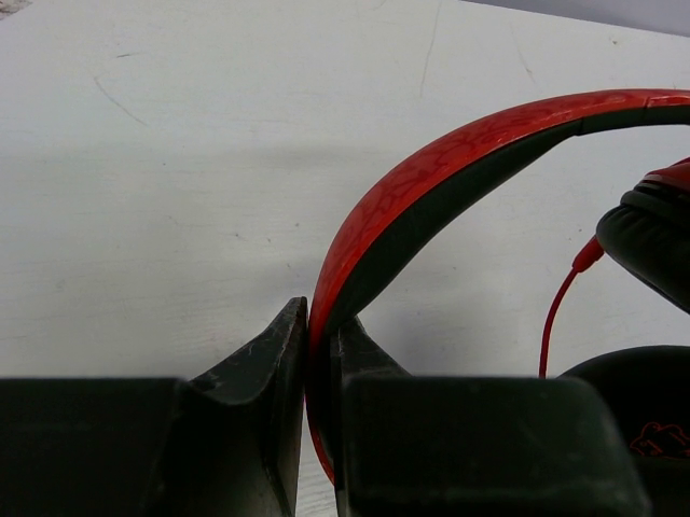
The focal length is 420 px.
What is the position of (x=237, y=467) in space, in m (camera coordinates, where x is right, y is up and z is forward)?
(-0.013, -0.027, 0.056)

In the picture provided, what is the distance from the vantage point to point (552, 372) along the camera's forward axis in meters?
0.29

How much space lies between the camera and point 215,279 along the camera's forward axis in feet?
0.78

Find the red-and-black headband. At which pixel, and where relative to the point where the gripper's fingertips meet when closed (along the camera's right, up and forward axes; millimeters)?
(430,162), offset (28, 41, -47)

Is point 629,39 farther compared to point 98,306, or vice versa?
point 629,39

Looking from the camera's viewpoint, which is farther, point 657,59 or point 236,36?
point 657,59

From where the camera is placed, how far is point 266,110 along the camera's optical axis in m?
0.27

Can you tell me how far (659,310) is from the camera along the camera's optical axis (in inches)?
13.33

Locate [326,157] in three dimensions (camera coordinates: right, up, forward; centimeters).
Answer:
(-0.7, 6.9, 27.9)

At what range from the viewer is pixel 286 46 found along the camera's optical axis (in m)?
0.29

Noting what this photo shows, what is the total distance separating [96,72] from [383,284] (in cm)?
23.6

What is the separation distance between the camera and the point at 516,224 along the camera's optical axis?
0.32 meters

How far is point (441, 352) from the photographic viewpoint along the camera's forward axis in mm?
268

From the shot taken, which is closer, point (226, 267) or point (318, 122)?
point (226, 267)

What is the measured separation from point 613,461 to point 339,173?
0.26 m

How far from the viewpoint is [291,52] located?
0.29 metres

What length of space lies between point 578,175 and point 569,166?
0.01m

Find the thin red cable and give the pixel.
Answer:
[552, 311]
